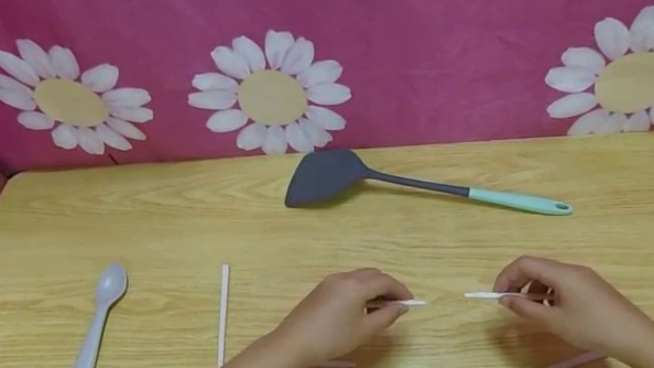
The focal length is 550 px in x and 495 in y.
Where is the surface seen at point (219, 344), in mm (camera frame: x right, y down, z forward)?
(-105, 174, 525)

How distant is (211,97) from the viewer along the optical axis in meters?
0.64

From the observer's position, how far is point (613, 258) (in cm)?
55.0

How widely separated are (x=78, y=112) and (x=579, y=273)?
550 mm

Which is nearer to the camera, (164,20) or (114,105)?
(164,20)

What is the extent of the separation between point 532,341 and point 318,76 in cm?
37.0

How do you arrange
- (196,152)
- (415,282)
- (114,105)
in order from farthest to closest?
(196,152) → (114,105) → (415,282)

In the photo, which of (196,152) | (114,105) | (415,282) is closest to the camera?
(415,282)

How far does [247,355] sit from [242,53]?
14.28 inches

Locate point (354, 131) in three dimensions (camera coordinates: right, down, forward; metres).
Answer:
(0.034, -0.070, 0.679)

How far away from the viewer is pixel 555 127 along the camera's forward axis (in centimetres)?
67.2

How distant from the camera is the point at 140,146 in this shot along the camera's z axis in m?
0.69

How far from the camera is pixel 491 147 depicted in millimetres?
675

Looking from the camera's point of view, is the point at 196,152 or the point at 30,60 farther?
the point at 196,152

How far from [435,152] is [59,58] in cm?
43.4

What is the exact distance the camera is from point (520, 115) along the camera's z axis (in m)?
0.66

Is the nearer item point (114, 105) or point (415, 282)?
point (415, 282)

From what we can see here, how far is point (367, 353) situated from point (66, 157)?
47.0 cm

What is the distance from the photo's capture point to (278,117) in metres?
0.67

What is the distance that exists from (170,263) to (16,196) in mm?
262

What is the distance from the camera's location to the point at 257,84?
63.3cm

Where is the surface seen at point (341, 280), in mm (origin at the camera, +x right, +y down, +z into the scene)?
(11, 83, 422)

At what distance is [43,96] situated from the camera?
0.61m
